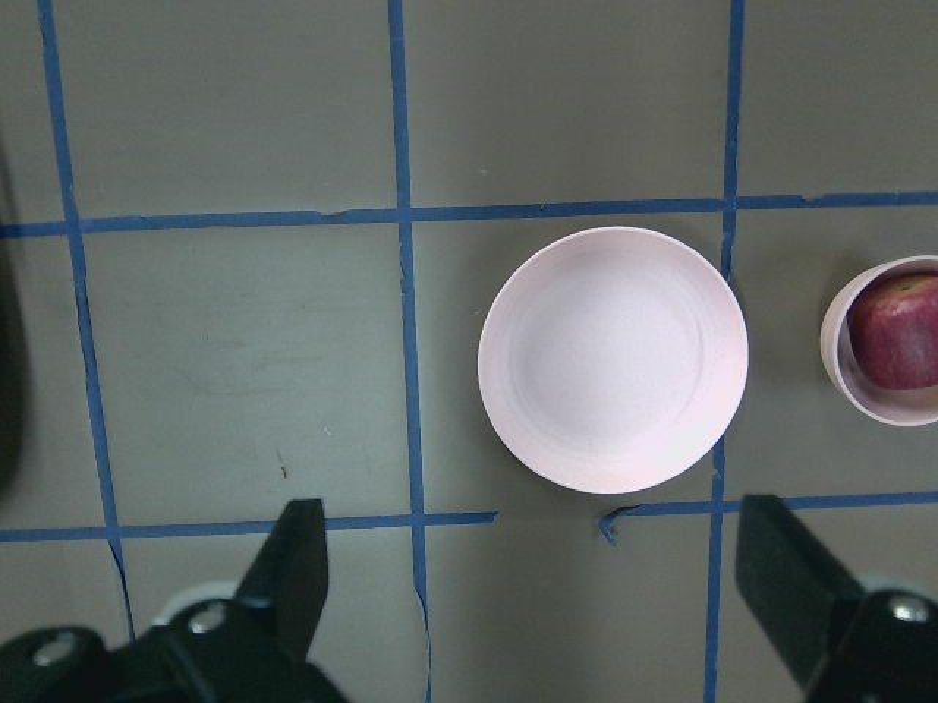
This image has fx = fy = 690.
For the bowl at column 613, row 344, the width is 19.7cm.
A string stretched from the bowl at column 613, row 344 to the apple at column 894, row 315 would measure 19.0cm.
The apple has a depth from the camera of 46.5cm.
